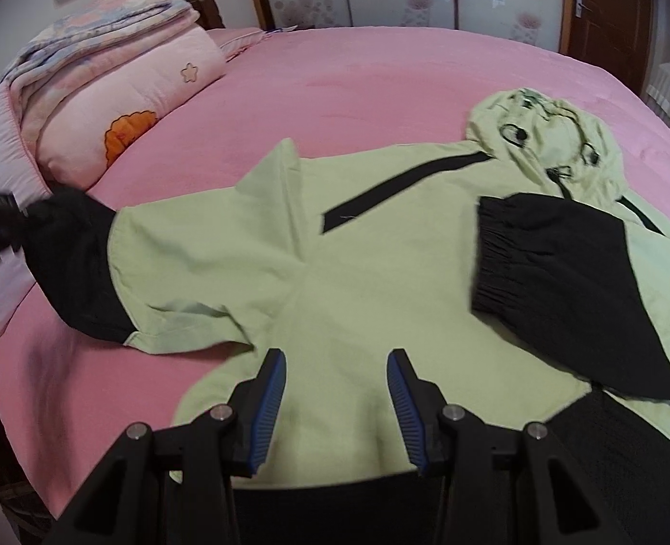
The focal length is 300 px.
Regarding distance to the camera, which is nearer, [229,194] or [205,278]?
[205,278]

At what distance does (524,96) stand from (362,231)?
40.5 cm

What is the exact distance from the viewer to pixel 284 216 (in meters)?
0.253

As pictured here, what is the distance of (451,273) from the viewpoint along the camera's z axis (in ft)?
0.674

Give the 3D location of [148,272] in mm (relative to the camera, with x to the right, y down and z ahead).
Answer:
(-195, -1, 263)

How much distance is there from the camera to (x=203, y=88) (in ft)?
2.263

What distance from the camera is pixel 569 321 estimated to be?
0.160 meters

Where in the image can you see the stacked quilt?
(94,40)

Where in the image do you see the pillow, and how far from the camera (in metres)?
(133, 108), 0.487 metres

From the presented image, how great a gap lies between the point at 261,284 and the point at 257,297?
17mm

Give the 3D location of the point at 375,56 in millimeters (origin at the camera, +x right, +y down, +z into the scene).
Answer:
(107, -573, 620)

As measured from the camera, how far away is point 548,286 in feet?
0.589

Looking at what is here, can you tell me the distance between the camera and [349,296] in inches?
8.07

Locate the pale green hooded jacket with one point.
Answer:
(335, 261)

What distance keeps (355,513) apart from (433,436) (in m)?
0.106

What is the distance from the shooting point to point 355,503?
0.126 m

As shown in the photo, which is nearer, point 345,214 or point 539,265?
point 539,265

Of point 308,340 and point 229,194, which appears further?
point 229,194

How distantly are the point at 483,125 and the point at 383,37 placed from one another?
829mm

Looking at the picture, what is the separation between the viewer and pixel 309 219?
0.255m
